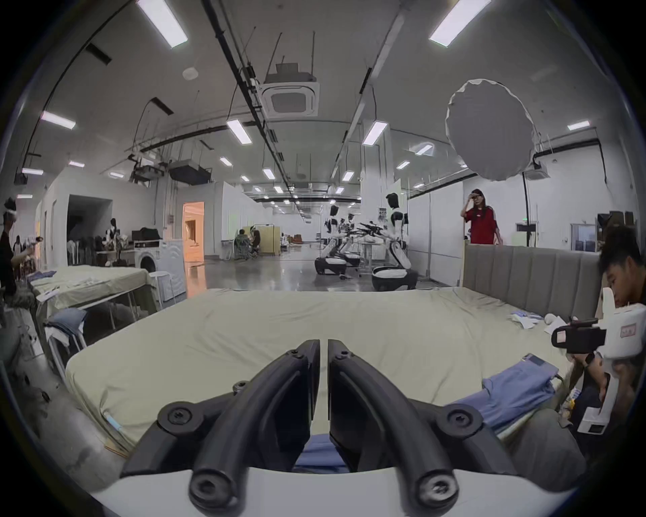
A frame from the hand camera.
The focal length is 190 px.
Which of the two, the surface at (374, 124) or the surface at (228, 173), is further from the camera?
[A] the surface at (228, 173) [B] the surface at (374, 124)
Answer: [A] the surface at (228, 173)
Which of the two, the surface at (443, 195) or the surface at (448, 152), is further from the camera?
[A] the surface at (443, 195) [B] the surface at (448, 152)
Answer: [B] the surface at (448, 152)
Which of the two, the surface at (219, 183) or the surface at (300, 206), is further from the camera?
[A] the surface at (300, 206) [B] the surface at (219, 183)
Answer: [A] the surface at (300, 206)
